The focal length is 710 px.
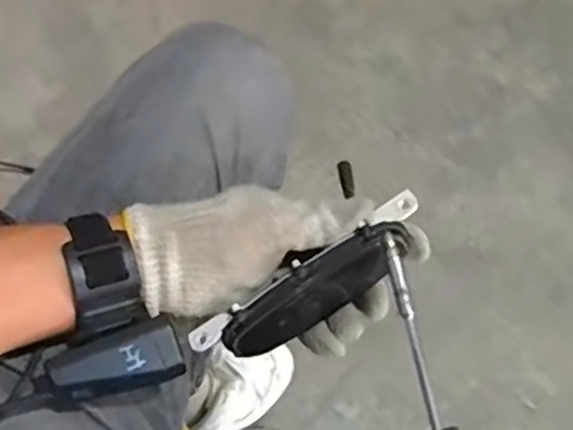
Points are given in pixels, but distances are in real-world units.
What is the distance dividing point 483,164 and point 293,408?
0.397 meters

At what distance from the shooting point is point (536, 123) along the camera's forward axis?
2.981 ft

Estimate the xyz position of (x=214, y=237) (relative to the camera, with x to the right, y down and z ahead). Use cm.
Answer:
(-4.0, 1.3, 39.6)

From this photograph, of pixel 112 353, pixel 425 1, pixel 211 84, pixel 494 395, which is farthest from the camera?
pixel 425 1

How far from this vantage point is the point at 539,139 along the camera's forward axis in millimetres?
906

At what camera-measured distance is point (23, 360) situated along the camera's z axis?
0.414m

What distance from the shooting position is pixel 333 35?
0.941m

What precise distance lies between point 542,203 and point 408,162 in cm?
18.0

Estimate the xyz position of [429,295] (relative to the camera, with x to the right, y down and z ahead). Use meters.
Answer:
(0.181, 0.102, 0.887)

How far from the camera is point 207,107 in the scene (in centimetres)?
46.5

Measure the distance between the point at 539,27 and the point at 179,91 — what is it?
2.105 ft

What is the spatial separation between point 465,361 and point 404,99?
34.9 cm

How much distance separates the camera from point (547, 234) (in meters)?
0.897

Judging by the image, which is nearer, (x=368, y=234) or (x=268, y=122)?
(x=368, y=234)

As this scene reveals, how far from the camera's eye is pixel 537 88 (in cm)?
91.6

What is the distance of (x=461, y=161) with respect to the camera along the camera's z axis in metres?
0.920

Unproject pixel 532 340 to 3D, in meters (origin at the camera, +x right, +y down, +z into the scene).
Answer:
(0.302, 0.154, 0.855)

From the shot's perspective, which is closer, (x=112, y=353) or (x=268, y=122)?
(x=112, y=353)

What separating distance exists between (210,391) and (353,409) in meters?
0.216

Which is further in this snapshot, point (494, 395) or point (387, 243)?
point (494, 395)

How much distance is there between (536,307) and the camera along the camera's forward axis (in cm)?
86.0

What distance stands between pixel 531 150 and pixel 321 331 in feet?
1.861

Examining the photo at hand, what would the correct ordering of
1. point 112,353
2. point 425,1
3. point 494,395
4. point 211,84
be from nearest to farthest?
point 112,353, point 211,84, point 494,395, point 425,1
